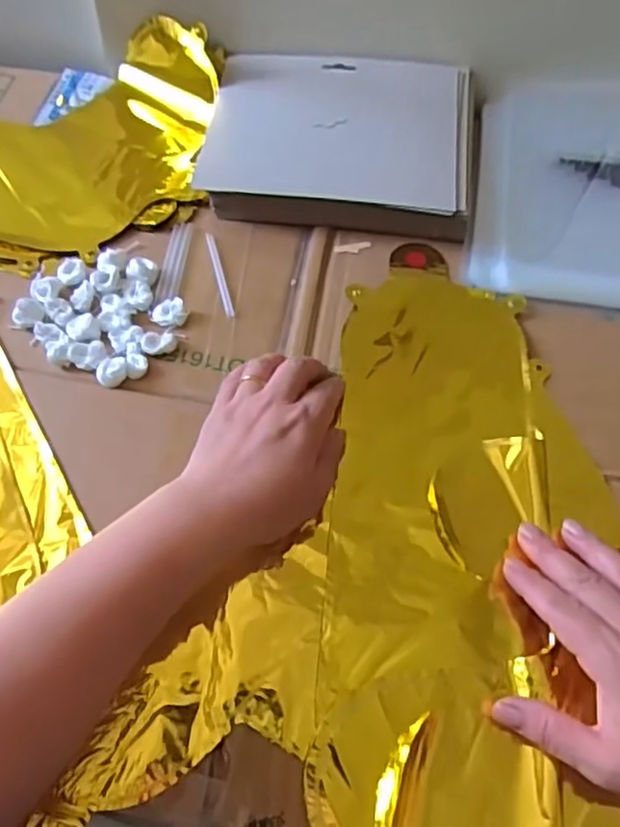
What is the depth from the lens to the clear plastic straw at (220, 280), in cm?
48.0
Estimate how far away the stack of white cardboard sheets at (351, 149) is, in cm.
51.0
